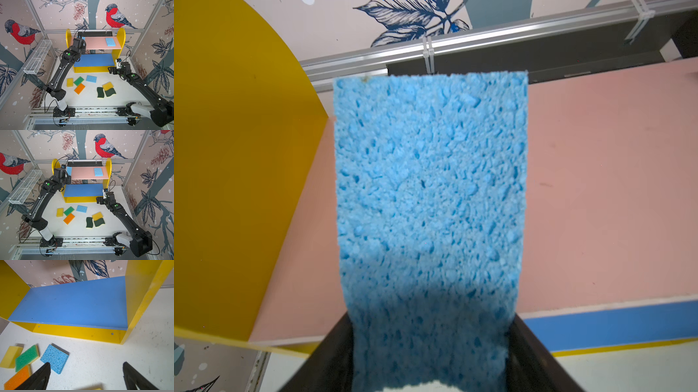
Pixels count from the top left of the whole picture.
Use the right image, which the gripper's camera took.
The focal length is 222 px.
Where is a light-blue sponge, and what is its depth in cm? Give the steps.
Location: (429, 190)
Edges: (337, 232), (522, 232)
Size in pixels = 522 − 337 = 185 px
True size ≈ 6.3 cm
Distance = focal length × true size / size in pixels = 222 × 6.3 / 185 = 7.6 cm
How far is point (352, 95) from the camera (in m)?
0.072
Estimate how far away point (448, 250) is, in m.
0.075
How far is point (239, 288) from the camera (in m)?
0.118
